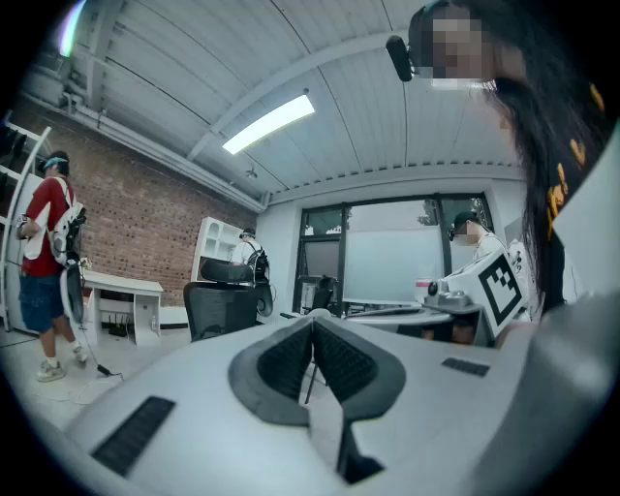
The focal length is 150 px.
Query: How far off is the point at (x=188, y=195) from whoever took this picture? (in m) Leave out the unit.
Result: 1.95
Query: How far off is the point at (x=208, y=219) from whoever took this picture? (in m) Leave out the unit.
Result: 2.06
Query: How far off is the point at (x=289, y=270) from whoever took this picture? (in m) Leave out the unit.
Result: 2.67
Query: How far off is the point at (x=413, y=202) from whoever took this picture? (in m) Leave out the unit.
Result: 2.18
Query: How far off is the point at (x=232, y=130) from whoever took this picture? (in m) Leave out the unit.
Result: 1.49
